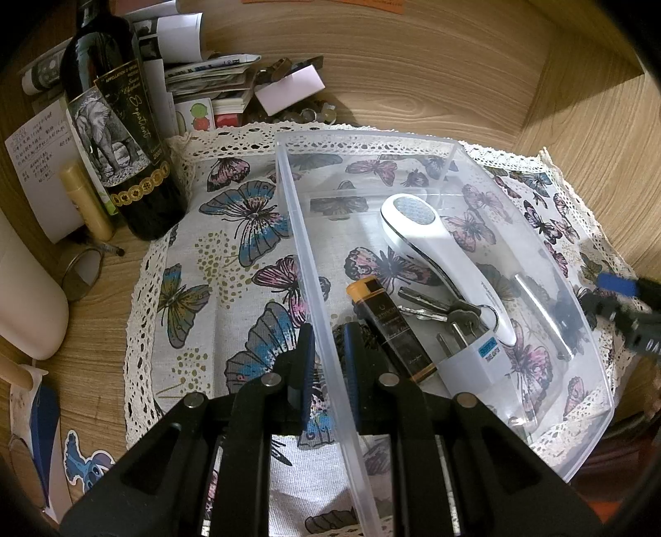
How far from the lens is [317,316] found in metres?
0.091

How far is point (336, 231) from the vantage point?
0.683 ft

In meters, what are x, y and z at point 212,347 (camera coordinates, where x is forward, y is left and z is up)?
(0.143, 0.074, -0.050)

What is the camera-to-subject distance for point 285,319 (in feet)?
0.526

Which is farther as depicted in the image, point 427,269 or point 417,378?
point 427,269

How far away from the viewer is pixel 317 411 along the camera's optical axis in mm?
128

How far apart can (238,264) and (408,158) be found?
16.0 centimetres

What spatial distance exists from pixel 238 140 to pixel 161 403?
23.8 centimetres

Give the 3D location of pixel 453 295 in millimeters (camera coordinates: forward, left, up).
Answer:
(164, -87, -20)

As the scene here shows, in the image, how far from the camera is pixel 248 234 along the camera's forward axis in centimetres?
19.8

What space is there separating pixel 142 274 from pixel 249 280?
0.343 feet

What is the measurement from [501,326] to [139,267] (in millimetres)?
298

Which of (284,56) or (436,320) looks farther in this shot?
(284,56)

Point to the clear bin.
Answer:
[454,144]

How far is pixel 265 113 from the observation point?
0.773ft

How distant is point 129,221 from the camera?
17.5 cm

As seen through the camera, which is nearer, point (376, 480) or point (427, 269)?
point (376, 480)

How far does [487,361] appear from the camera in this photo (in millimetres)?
111
